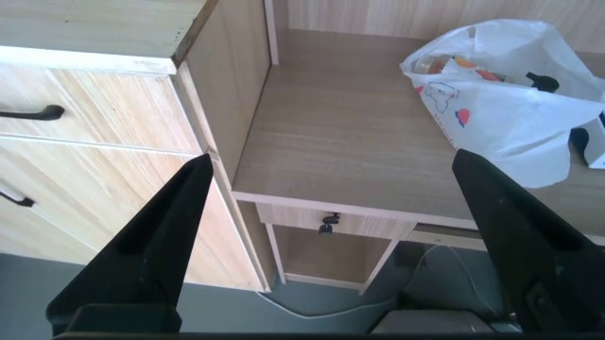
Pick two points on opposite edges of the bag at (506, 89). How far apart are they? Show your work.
Physical span ≈ 29.2 cm
Edges: (450, 31), (570, 155)
Span in pixels = √((570 - 450)² + (155 - 31)²) = 173 px
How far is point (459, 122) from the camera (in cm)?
49.3
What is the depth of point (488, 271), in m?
1.120
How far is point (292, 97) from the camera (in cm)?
61.5
